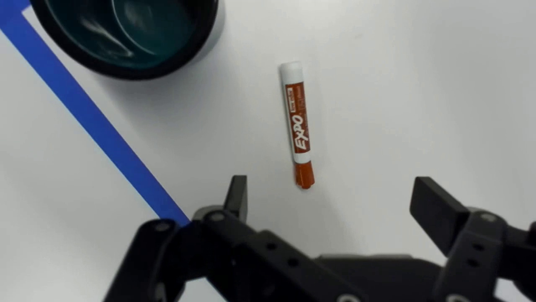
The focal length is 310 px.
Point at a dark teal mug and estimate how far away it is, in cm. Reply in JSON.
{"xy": [137, 37], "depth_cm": 24.8}
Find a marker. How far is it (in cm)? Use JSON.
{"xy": [298, 121], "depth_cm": 27.7}
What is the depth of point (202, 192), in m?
0.303
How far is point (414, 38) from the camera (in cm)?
27.1
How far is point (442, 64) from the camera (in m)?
0.278
